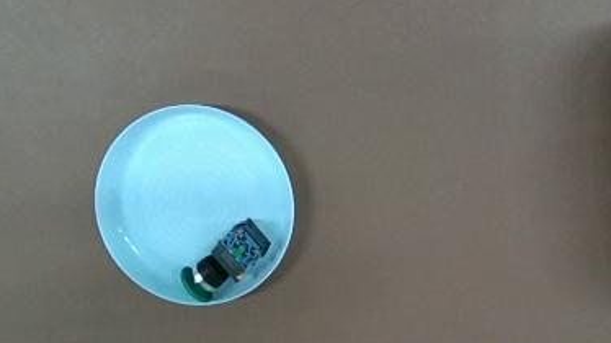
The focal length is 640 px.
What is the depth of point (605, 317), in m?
0.570
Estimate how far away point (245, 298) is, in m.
0.597
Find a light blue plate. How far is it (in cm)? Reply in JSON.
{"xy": [190, 170], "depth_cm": 58.4}
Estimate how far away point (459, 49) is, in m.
0.554
